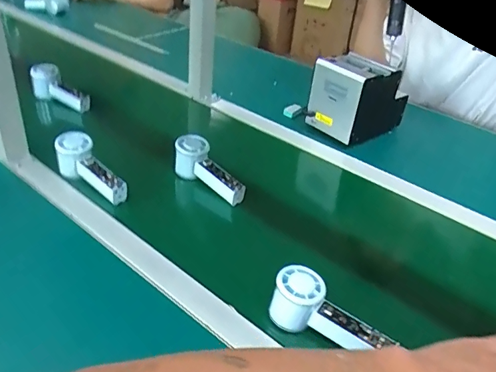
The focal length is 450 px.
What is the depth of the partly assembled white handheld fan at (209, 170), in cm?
75.5
